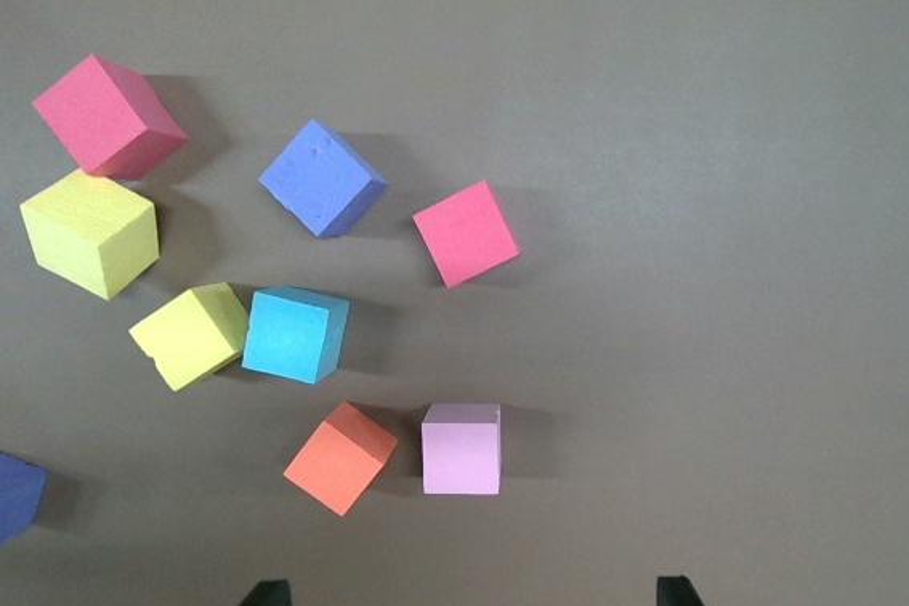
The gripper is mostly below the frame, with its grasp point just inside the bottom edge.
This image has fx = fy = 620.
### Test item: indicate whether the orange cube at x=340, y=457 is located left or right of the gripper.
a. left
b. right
a.

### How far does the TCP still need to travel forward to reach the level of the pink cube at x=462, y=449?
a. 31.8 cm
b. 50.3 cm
a.

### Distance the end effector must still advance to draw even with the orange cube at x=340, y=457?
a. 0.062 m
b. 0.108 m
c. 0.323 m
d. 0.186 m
c.

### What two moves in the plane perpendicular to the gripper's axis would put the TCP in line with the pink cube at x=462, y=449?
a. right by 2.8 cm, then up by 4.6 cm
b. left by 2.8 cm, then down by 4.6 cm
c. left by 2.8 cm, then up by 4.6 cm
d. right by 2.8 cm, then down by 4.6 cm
b.

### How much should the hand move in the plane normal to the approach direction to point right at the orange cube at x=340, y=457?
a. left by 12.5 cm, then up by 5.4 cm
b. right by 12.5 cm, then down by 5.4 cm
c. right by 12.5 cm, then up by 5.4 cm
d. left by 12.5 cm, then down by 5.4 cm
d.

